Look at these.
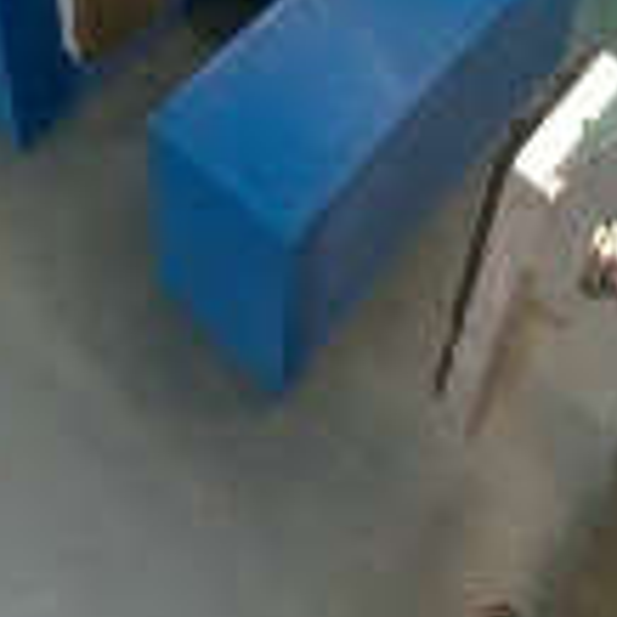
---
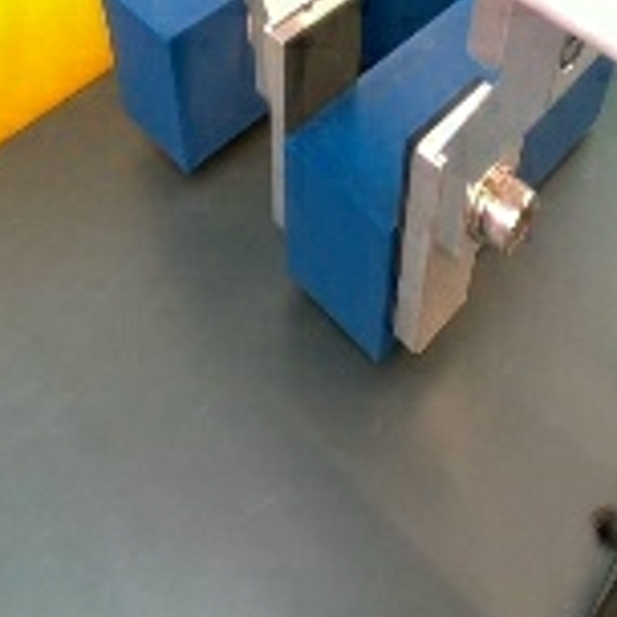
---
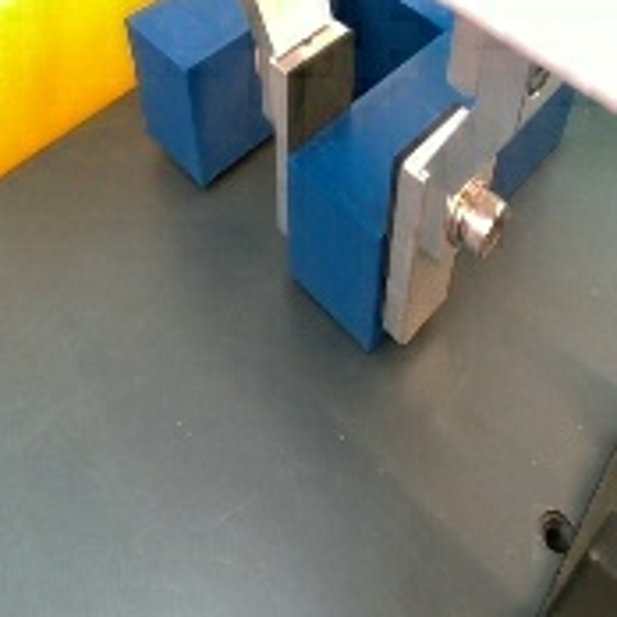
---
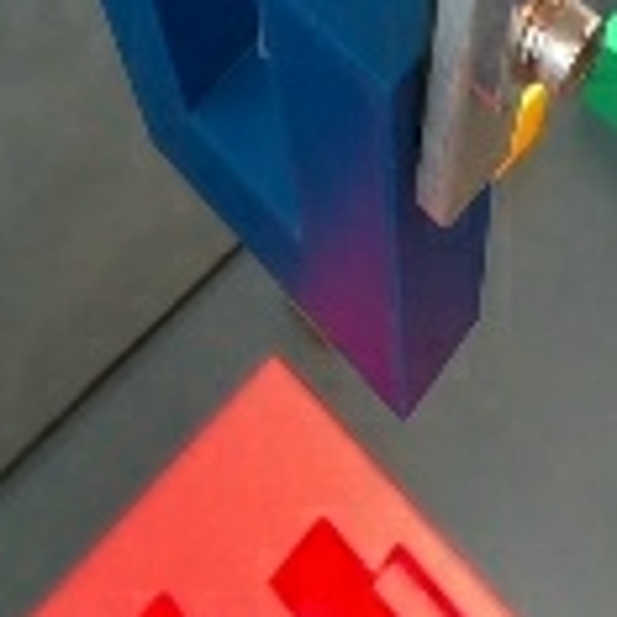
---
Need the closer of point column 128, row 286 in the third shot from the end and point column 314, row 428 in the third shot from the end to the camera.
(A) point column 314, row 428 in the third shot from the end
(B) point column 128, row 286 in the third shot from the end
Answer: (A) point column 314, row 428 in the third shot from the end
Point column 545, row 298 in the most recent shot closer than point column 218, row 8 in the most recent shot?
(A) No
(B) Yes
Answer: (A) No
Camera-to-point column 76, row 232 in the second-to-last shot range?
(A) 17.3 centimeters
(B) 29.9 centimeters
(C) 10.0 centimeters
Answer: (A) 17.3 centimeters
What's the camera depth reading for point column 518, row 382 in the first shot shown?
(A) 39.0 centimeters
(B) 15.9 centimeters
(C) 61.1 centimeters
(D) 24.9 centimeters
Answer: (B) 15.9 centimeters
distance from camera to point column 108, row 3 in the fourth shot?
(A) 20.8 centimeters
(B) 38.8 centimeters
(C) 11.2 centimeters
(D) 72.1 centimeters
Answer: (A) 20.8 centimeters
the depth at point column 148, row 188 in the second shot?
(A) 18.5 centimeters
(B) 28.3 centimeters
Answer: (A) 18.5 centimeters
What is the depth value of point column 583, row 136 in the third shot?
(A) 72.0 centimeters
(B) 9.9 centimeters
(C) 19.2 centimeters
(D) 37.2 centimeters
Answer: (C) 19.2 centimeters
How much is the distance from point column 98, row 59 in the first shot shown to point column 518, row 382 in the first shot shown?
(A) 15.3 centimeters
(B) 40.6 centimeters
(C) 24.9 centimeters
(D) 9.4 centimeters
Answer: (D) 9.4 centimeters
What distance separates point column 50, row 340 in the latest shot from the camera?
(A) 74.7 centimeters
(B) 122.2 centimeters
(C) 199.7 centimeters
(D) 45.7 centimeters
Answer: (D) 45.7 centimeters
